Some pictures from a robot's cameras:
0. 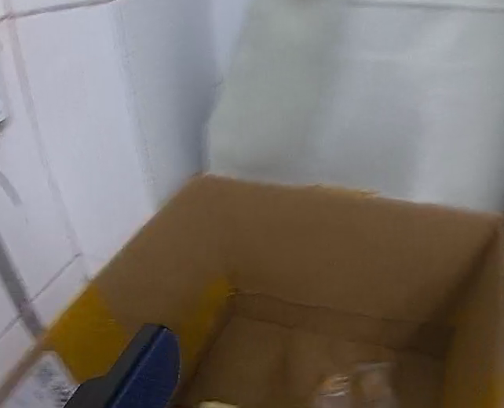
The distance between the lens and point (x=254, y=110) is 36.6 cm.
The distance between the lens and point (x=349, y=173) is 36.0 cm.
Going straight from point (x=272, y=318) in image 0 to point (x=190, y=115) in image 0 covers 19.5 cm.
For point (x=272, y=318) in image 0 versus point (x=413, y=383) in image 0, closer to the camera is point (x=413, y=383) in image 0.
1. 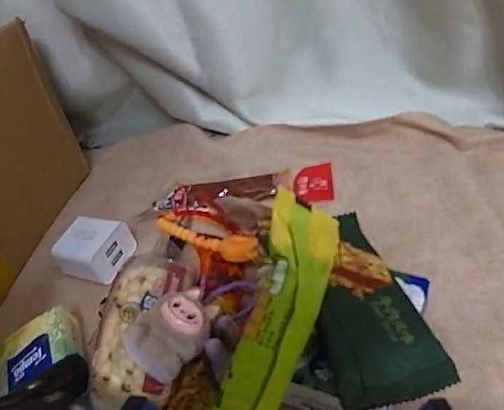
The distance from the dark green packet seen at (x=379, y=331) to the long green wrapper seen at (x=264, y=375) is 4.8 cm.
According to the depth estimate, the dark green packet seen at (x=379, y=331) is 15.6 cm from the camera.
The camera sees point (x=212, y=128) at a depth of 37.4 cm.
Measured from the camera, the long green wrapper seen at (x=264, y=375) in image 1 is 14.1 cm away.
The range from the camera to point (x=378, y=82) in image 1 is 34.7 cm.
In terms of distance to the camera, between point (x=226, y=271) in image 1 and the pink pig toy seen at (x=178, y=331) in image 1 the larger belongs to point (x=226, y=271) in image 1.
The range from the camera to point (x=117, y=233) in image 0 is 43.7 cm.
